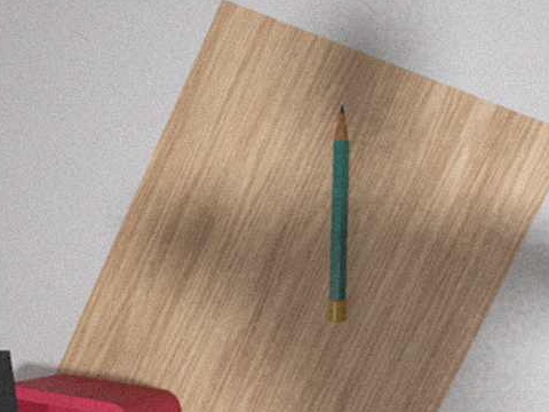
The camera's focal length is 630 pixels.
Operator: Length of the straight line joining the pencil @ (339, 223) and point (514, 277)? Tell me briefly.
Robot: The pencil @ (339, 223) and point (514, 277) are 97 mm apart.
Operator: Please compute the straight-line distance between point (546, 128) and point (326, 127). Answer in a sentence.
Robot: Point (326, 127) lies at a distance from point (546, 128) of about 122 mm.
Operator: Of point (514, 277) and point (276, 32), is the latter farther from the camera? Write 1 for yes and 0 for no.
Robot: 1
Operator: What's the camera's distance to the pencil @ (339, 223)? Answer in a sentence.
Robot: Seen from the camera, the pencil @ (339, 223) lies at a depth of 349 mm.
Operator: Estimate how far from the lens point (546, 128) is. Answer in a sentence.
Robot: From where the picture was taken, point (546, 128) is about 313 mm away.
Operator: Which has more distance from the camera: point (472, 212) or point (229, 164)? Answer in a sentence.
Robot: In terms of distance to the camera, between point (229, 164) and point (472, 212) the larger belongs to point (229, 164).
